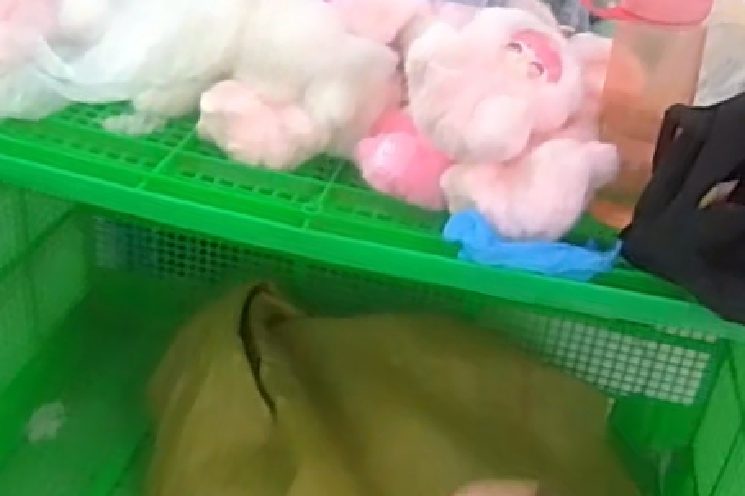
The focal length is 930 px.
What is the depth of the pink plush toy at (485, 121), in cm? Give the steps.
Edges: (404, 75), (618, 161)
Real size ≈ 18.8 cm
Apparent size = √((618 - 404)² + (161 - 75)²) = 231 px
Depth = focal length × real size / apparent size = 930 × 18.8 / 231 = 75.7 cm
